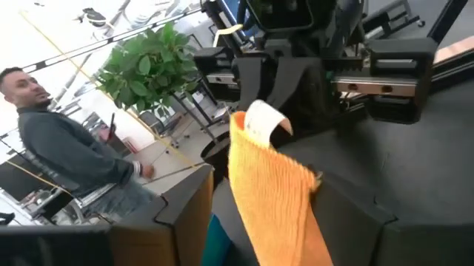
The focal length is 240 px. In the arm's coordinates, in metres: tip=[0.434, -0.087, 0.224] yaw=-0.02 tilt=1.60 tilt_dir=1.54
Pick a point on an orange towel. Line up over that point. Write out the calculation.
Orange towel: pixel (274, 184)
Going straight down, the gripper lands at: (276, 200)
Offset right in the picture ≈ 0.003 m
Offset up in the picture ≈ 0.003 m
Picture right, in the arm's axes = (cos(yaw), sin(yaw)) = (cos(-0.02), sin(-0.02)) = (1.000, -0.020)
Picture up, in the arm's axes = (-sin(yaw), cos(yaw)) = (0.020, 1.000)
Move = offset right × picture right + offset up × picture up = 0.003 × (1.000, -0.020) + 0.003 × (0.020, 1.000) = (0.003, 0.003) m
Goal = tip + move = (0.434, -0.087) + (0.003, 0.003) = (0.437, -0.084) m
Length of the move = √(0.003² + 0.003²) = 0.004 m
Lined up before moving (within 0.02 m)? 0.004 < 0.02, so yes
